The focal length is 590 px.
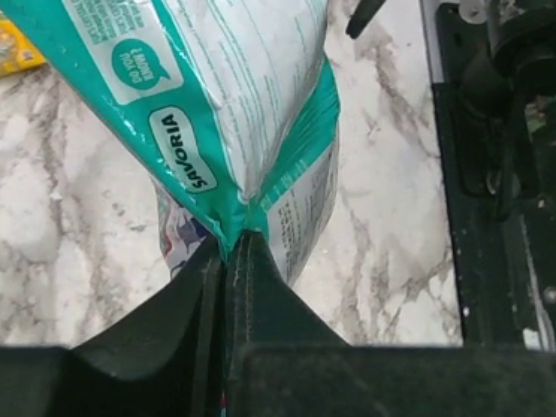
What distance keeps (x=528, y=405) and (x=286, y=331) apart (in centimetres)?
5.4

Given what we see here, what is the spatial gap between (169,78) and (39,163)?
1.190 ft

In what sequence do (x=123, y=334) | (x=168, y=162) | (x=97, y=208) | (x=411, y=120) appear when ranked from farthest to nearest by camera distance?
(x=411, y=120)
(x=97, y=208)
(x=168, y=162)
(x=123, y=334)

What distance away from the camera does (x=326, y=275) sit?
0.450 metres

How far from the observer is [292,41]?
0.130 meters

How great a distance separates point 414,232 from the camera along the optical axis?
1.564 feet

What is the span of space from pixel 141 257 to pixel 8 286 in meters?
0.092

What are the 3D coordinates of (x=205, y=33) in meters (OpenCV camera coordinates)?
(-0.014, -0.035, 0.113)

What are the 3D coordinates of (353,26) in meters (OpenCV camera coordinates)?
(0.025, -0.062, 0.196)

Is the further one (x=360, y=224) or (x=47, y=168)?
(x=360, y=224)

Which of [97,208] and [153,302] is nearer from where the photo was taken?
[153,302]

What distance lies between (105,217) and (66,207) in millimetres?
30

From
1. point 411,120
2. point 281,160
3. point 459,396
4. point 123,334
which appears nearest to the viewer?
point 459,396

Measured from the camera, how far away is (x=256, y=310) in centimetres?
9.3

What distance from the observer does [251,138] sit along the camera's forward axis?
0.394ft

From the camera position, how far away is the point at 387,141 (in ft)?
1.646

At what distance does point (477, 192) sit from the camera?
1.631ft

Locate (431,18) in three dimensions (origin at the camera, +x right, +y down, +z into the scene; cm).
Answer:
(14.7, -18.3, 55.8)

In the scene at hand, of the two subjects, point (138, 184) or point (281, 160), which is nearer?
point (281, 160)

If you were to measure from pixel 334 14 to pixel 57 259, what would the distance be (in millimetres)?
327

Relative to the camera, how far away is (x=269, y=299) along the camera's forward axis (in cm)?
9.8

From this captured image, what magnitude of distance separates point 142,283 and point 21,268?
0.085 meters

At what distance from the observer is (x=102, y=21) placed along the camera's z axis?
0.107m
